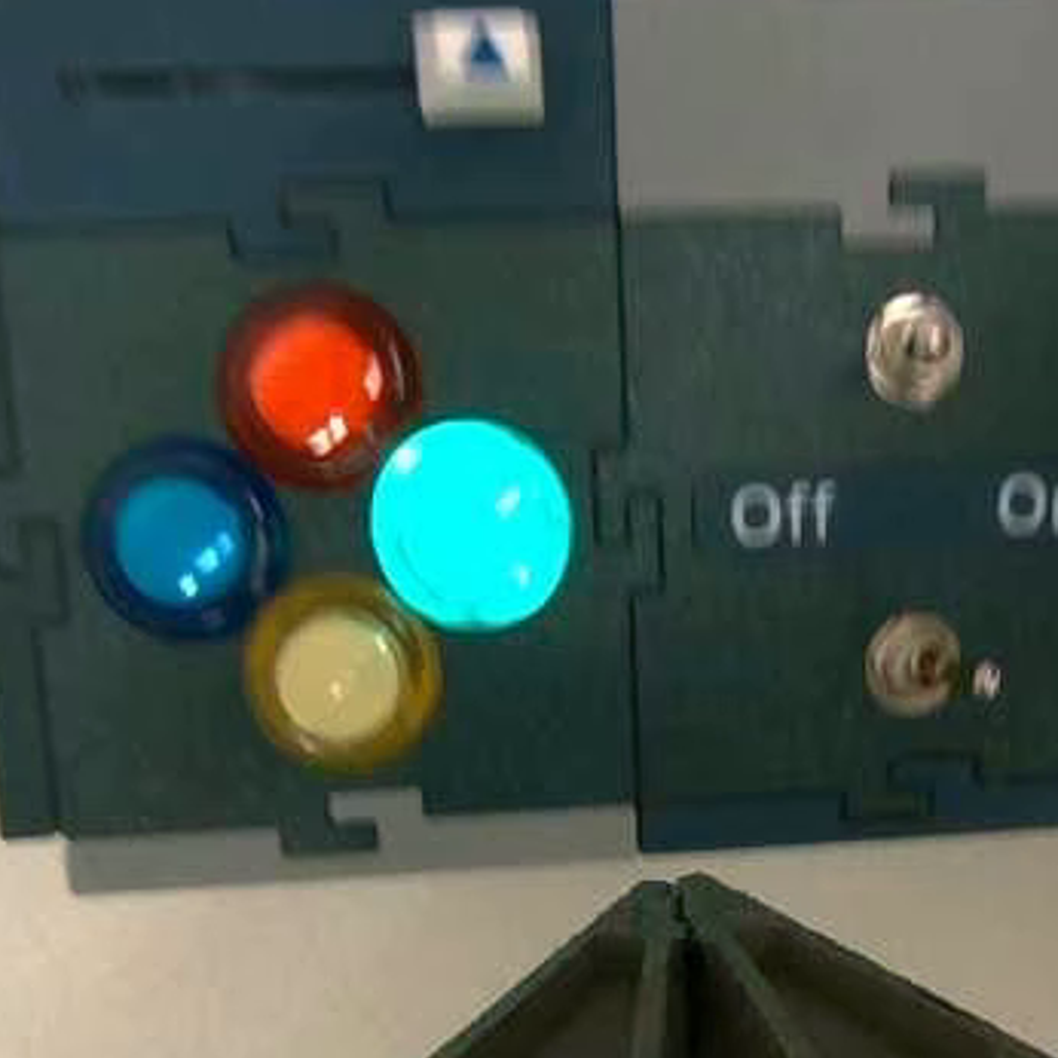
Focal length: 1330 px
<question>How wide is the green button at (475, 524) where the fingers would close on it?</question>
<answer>0.034 m</answer>
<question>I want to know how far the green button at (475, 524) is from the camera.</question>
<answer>0.220 m</answer>
